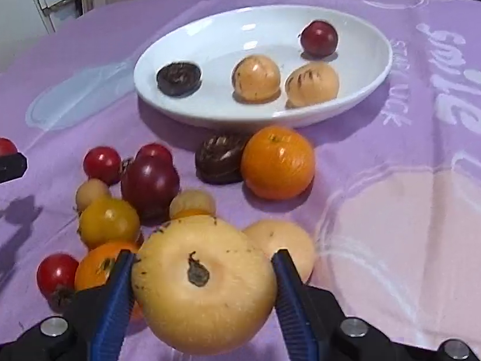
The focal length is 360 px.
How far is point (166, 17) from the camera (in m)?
0.590
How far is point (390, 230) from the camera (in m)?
0.195
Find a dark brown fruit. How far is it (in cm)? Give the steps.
Location: (177, 80)
Edge pixels: (157, 79), (200, 79)
Size in pixels = 200 - 157 = 43 px
True size ≈ 4.3 cm
Distance from the camera = focal length * true size / size in pixels = 360 * 4.3 / 43 = 36.0 cm
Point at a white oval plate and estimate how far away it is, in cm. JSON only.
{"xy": [213, 43], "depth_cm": 41.6}
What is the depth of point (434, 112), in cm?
26.3
